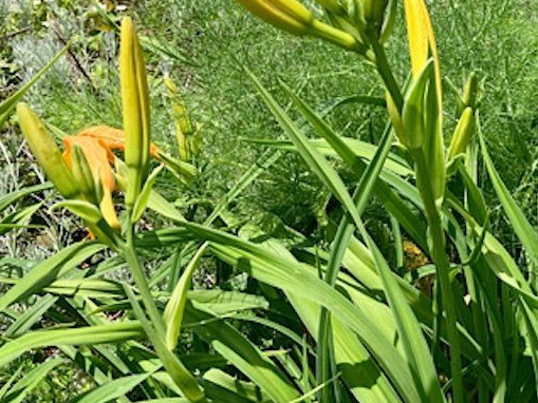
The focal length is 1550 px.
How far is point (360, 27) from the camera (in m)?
0.934
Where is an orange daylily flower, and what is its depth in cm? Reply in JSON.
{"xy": [101, 161], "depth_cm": 103.2}
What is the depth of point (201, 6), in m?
1.853
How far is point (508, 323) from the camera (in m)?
1.246
